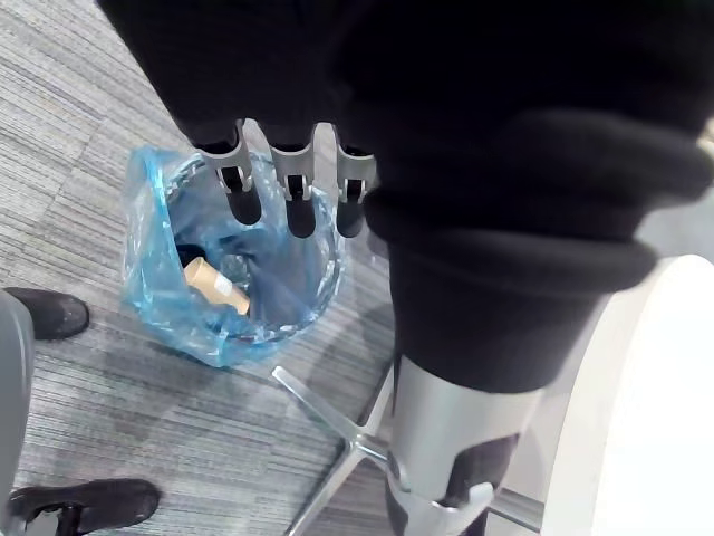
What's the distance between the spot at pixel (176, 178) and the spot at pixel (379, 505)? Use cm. 73.2
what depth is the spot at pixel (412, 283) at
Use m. 0.067
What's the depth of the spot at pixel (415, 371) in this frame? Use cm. 7.7
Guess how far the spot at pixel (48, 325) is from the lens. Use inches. 17.6
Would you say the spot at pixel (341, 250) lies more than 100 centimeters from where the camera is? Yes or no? No.
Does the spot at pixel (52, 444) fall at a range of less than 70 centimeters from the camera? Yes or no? Yes.
